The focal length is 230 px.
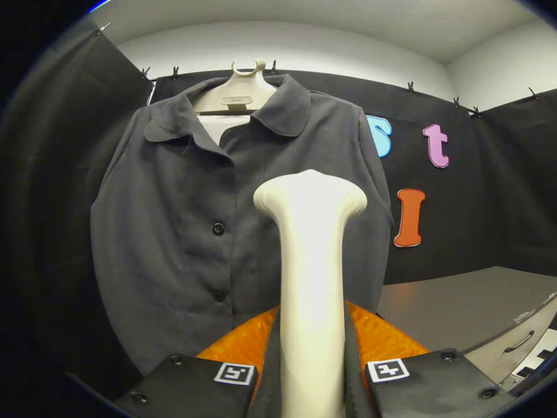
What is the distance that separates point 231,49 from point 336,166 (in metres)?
1.90

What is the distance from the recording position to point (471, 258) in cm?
92.8

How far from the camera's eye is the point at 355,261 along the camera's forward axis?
0.27m

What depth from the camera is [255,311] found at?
26.5cm

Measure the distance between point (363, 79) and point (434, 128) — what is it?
1.740 feet

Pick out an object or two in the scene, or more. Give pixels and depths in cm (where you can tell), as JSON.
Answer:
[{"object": "pale hanger", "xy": [237, 95]}, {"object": "grey cabinet", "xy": [473, 307], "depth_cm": 27.2}, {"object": "dark grey button-up shirt", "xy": [175, 231], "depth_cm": 28.6}, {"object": "white garment steamer", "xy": [311, 287], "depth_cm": 11.4}]

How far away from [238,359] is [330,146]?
0.30m

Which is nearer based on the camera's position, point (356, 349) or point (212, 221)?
point (356, 349)

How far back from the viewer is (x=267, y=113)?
11.22 inches

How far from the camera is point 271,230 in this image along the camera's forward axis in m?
0.28

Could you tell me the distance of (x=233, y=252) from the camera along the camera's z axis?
0.910ft

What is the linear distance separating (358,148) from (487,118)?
1509 millimetres

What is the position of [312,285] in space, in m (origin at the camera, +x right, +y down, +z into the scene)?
(0.017, 0.047, 0.114)

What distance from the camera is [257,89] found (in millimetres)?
345

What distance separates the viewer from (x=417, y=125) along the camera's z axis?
101.2 cm

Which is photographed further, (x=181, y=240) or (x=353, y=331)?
(x=181, y=240)

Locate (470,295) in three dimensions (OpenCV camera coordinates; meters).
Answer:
(0.407, 0.219, 0.329)
